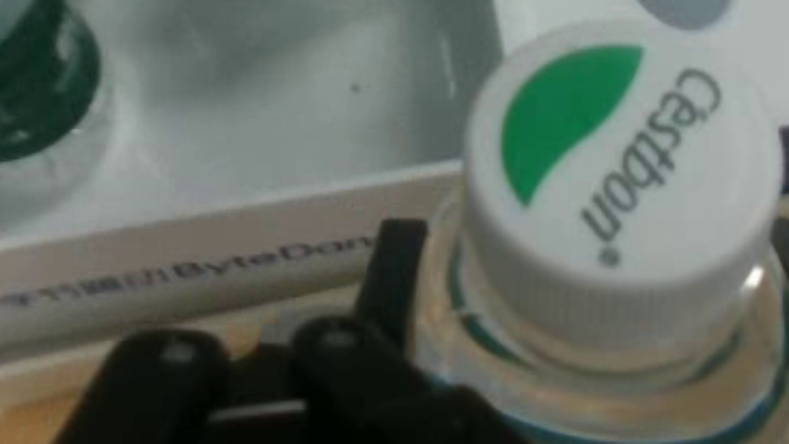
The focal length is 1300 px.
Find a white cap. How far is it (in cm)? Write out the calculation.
Pixel: (617, 173)
Endpoints: (621, 20), (621, 373)
Size in the image = 373 − 20 = 353 px
Actual size ≈ 3.9 cm
Distance from the camera = focal length × actual size / size in the image = 1300 × 3.9 / 353 = 14.4 cm
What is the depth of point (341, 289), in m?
0.406
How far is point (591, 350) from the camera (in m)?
0.141
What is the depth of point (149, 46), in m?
0.460
